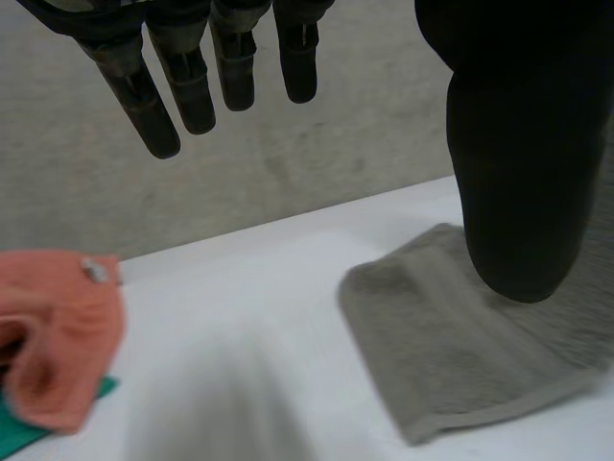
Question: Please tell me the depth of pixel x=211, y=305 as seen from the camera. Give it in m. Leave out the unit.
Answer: 0.395

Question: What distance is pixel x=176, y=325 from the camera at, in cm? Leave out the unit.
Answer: 36.5

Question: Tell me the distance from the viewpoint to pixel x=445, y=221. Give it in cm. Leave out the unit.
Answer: 52.9

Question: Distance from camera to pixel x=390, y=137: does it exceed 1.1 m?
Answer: No

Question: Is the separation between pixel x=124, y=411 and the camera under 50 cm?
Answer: Yes

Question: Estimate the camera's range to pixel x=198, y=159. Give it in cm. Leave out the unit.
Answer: 68.1

